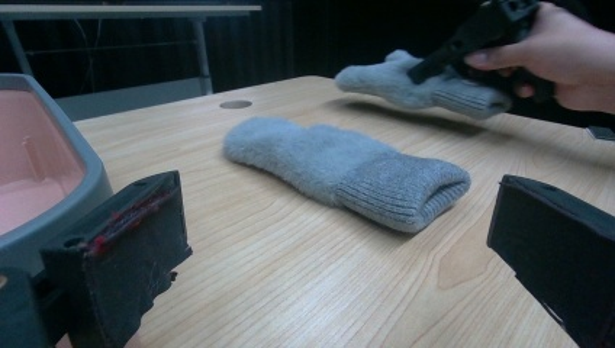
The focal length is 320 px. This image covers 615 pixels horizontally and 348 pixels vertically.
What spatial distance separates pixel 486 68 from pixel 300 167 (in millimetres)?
231

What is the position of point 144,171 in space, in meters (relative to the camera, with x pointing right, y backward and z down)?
(-0.153, -0.294, -0.002)

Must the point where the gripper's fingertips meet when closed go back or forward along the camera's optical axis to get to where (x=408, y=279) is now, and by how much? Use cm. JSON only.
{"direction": "forward", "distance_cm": 6.2}

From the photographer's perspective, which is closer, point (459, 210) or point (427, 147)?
point (459, 210)

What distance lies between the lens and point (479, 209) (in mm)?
235

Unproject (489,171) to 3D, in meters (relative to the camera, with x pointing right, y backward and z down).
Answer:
(0.169, -0.290, -0.002)

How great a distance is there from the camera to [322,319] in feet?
0.500

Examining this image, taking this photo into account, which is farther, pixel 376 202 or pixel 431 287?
pixel 376 202

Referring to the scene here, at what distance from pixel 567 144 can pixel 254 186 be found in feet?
1.137

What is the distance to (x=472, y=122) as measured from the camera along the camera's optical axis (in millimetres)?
419

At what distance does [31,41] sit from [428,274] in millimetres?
1269

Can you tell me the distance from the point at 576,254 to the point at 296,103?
45.2 cm

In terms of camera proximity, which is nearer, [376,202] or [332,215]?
[376,202]

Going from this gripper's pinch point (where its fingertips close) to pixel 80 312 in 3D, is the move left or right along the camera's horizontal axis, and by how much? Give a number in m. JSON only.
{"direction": "left", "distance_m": 0.051}

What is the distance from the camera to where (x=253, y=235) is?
21.0 cm

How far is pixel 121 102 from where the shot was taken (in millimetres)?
1030

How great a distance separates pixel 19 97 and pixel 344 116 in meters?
0.338

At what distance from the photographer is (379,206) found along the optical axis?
20.2cm

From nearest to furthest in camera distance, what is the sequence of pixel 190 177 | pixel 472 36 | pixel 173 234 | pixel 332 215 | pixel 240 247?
pixel 173 234, pixel 240 247, pixel 332 215, pixel 190 177, pixel 472 36

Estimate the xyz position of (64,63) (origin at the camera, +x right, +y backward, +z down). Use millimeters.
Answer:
(-783, -1005, -358)

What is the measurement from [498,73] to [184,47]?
3.741ft

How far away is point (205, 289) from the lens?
170 millimetres

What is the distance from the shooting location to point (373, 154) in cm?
26.1

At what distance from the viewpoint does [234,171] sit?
29.3 cm

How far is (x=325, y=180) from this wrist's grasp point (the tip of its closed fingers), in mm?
120

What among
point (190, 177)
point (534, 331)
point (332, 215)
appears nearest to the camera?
point (534, 331)

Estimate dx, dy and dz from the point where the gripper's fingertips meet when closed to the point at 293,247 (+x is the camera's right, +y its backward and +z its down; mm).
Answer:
(-18, -86, 39)
